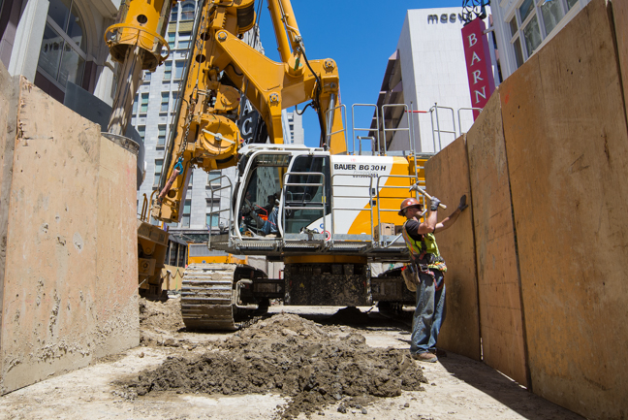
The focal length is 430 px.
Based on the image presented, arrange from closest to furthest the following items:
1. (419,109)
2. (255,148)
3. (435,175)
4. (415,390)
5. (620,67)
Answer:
(620,67) < (415,390) < (435,175) < (255,148) < (419,109)

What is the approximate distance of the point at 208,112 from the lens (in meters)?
8.26

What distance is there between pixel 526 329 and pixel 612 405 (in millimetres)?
951

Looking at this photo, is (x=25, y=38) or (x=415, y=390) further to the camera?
(x=25, y=38)

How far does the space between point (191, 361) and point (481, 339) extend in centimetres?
287

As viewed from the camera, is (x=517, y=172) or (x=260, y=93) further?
(x=260, y=93)

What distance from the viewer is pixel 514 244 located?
350 cm

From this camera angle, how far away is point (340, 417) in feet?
9.01

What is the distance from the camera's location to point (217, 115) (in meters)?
7.92

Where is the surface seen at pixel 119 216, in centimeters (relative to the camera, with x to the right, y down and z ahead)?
(-218, 7, 477)

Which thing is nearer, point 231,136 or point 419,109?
point 231,136

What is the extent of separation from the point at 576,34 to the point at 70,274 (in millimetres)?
4296

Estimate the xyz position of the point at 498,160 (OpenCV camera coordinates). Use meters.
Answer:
(1.61, -0.43, 3.80)

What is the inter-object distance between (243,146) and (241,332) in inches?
140

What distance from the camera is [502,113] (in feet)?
12.1

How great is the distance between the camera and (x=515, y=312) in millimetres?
3526

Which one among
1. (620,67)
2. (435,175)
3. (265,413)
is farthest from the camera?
(435,175)

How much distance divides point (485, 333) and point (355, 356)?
135 cm

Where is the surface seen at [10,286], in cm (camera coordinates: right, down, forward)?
(-226, 57, 317)

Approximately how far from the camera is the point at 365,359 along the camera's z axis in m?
3.86

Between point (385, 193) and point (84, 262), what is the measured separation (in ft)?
16.8

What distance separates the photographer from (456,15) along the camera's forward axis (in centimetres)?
2530

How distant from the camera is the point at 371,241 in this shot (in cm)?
726
